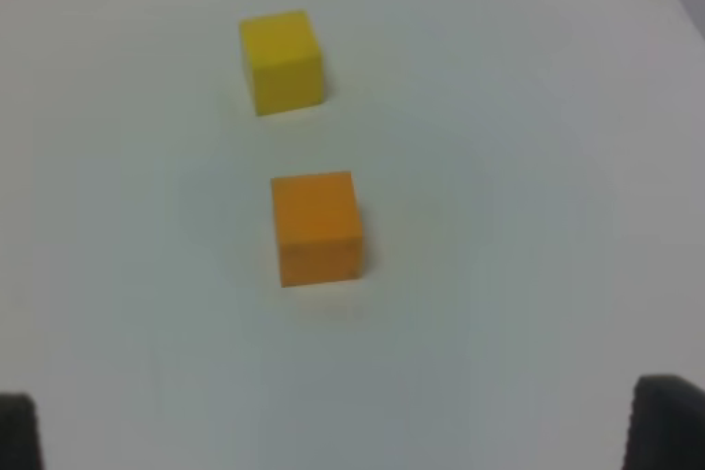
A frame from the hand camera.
> The orange cube at 316,228 — how wide is it in reality, in centimeters?
4.0cm.
> Depth comparison between the orange cube at 316,228 and the yellow cube at 281,59: which is farther?
The yellow cube.
